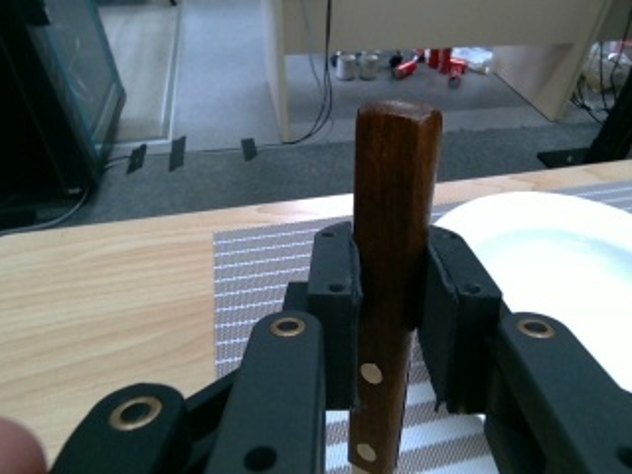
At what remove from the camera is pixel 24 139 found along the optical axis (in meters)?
1.128

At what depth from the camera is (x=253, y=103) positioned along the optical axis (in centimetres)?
190.3

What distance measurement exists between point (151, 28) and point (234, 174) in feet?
5.306

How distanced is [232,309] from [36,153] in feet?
3.700

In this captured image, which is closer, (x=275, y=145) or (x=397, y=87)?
(x=275, y=145)

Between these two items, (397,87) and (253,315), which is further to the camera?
(397,87)

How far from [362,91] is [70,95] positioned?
4.017 ft

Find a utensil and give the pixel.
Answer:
(394,178)

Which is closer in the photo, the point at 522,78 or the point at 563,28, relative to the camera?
the point at 563,28

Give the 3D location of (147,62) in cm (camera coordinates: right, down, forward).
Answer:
(-84.4, -88.0, 221.6)

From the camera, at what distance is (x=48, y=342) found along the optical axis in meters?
0.276

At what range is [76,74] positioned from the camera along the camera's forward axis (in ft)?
4.445

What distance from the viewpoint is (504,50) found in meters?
2.047

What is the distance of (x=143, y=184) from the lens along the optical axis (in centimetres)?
147.6

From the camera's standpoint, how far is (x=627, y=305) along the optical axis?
0.887 feet

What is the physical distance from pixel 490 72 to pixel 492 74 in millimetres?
18

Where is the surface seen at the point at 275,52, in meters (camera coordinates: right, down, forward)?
(-0.139, -0.648, 1.514)

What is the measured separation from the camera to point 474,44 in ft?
5.059
